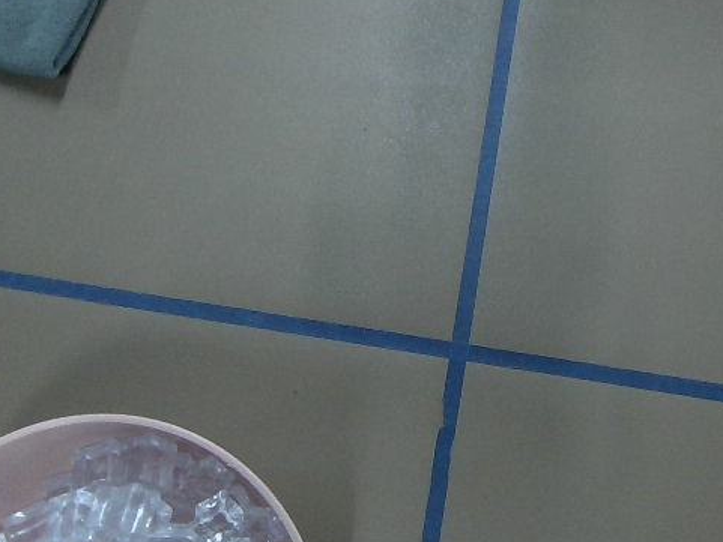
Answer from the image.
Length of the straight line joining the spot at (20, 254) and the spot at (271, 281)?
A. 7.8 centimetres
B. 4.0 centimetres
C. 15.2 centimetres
C
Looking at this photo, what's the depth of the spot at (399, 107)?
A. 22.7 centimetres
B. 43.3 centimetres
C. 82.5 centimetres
B
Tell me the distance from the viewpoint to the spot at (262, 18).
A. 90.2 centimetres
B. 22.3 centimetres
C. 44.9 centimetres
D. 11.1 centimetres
C
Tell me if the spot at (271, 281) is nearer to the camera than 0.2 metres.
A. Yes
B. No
B
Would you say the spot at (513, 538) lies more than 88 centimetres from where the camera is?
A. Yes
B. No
B
